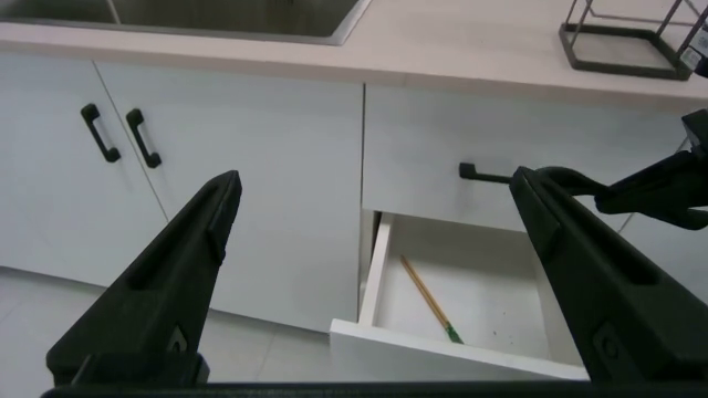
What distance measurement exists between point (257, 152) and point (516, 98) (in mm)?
360

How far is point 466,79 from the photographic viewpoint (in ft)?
1.31

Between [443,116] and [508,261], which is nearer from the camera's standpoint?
[443,116]

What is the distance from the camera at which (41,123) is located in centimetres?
60.5

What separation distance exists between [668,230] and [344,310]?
0.56m

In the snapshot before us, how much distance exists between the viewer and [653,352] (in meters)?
0.07

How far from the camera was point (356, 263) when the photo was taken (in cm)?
66.5

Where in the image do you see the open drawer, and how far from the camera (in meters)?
(373, 276), 0.531 meters

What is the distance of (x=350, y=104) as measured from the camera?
18.28 inches

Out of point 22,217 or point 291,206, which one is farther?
point 22,217

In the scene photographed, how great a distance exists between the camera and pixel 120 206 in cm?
70.2

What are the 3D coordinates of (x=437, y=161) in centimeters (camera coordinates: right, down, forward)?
(11.7, -6.0, 49.6)

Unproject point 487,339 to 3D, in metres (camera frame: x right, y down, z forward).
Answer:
(0.227, 0.226, 0.605)

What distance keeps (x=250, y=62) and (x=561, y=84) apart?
0.36 m

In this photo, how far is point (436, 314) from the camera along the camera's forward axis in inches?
24.99

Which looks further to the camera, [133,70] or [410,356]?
[133,70]

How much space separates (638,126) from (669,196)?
15.8 centimetres

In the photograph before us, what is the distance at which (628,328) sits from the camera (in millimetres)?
75
